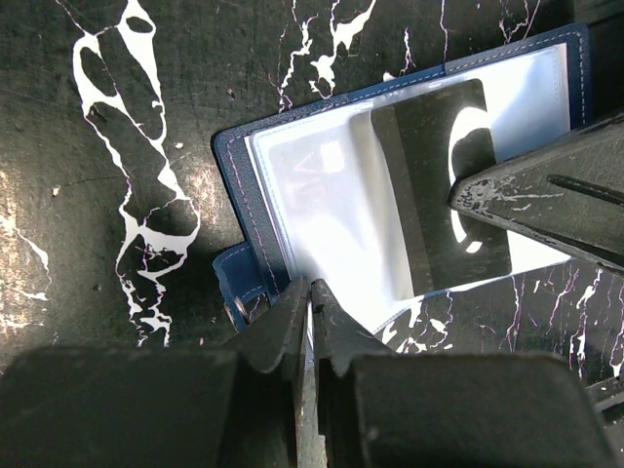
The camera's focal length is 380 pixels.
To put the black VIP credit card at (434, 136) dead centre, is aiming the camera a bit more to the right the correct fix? Yes
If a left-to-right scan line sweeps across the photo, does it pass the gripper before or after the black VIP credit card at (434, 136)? Before
